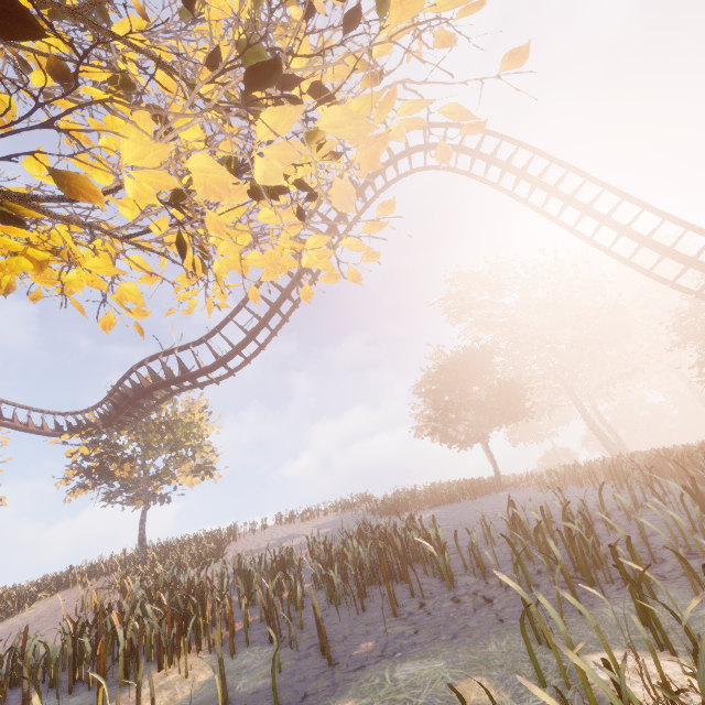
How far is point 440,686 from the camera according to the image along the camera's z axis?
4109mm

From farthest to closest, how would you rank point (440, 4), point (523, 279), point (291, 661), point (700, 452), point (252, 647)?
point (523, 279)
point (700, 452)
point (252, 647)
point (291, 661)
point (440, 4)

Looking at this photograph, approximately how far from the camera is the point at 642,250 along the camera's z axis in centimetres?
4812

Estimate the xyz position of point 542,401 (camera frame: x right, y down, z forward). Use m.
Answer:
(22.78, 5.88, 42.25)

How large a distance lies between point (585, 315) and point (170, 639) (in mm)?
35299

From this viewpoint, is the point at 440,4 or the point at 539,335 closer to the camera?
the point at 440,4

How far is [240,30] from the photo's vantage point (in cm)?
577

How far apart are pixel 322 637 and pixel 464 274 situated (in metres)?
44.3

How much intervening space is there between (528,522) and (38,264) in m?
12.7

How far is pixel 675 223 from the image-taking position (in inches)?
561

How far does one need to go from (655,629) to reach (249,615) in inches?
316

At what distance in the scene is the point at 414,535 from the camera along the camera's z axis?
9141 millimetres

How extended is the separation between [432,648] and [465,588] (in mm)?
2144

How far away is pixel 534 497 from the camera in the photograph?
55.3ft

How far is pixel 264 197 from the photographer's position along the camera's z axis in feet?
12.3

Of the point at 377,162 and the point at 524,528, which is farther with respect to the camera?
the point at 524,528

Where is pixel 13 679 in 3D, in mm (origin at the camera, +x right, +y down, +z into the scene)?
(-7718, 7441, 8031)

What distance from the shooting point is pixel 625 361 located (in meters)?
39.5

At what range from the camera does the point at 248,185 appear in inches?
147

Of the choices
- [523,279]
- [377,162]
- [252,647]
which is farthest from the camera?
[523,279]

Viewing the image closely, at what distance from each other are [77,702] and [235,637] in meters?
2.73

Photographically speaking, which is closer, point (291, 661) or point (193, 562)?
point (291, 661)

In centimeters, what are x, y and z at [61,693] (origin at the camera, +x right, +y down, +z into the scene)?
(-574, 672, 695)
